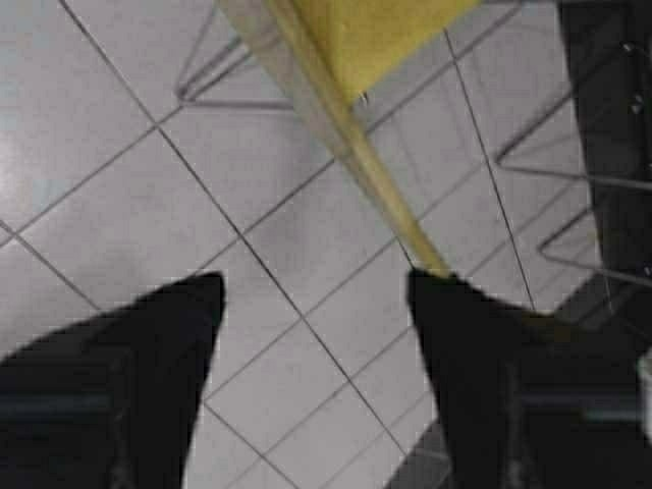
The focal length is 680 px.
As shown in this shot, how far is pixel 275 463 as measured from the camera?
4.626ft

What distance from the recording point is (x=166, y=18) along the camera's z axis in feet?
2.97

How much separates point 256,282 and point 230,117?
0.30 meters

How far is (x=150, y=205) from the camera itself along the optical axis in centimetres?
101.0

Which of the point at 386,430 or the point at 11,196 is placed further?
the point at 386,430

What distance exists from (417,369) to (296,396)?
31.4 cm

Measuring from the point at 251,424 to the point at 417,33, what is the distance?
82.2cm

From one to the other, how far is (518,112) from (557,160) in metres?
0.20

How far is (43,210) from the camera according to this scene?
0.93m

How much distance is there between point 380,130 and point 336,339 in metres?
0.42

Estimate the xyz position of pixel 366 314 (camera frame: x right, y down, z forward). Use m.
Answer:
(0.076, 0.102, 1.354)

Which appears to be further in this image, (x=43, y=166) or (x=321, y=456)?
(x=321, y=456)

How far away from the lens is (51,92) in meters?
0.87

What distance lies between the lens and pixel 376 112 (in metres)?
1.17

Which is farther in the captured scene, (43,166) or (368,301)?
(368,301)

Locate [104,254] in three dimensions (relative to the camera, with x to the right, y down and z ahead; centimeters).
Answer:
(-33.4, -1.4, 100.7)

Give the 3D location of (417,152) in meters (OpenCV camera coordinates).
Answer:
(0.162, -0.204, 1.238)

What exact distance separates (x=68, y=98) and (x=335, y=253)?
54.0cm

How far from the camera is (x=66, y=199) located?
94.0 centimetres

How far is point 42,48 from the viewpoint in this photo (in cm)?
84.3

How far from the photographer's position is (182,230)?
1057 millimetres
